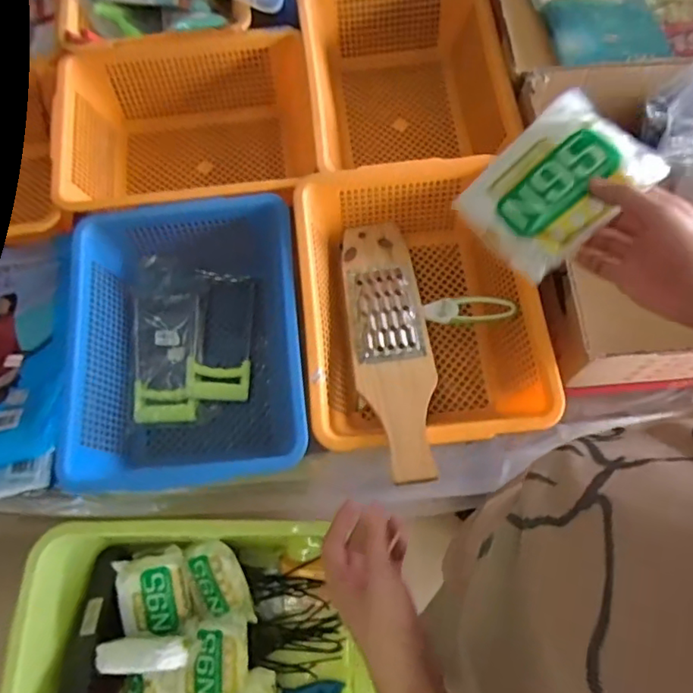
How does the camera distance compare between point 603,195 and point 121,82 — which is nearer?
point 603,195

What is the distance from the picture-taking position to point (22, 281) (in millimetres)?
841

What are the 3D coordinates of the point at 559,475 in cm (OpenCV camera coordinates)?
(14.9, 9.0, 40.5)

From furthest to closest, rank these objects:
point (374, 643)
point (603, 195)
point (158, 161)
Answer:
1. point (158, 161)
2. point (603, 195)
3. point (374, 643)

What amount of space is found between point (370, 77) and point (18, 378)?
2.435ft

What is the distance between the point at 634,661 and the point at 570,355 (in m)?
0.487

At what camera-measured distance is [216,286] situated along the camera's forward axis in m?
0.847

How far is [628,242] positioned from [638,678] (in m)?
0.409

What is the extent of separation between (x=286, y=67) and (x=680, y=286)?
0.700 meters

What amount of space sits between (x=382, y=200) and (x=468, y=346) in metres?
0.237

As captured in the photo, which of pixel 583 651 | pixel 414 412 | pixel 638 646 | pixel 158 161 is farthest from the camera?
pixel 158 161

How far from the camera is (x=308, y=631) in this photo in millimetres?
1058

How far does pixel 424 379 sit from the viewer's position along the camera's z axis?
685mm

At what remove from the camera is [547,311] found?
704 mm

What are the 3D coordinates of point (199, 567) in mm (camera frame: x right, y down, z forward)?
(-246, 368, 968)

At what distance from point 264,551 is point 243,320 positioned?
49.3 centimetres

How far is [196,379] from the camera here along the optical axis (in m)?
0.786

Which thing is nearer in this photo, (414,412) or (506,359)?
(414,412)

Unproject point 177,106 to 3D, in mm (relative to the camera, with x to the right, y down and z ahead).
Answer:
(-278, -393, 951)

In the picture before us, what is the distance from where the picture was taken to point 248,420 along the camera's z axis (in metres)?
0.798

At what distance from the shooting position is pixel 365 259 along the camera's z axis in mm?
806

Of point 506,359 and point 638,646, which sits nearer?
point 638,646

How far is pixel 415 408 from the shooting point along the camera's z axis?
26.02 inches
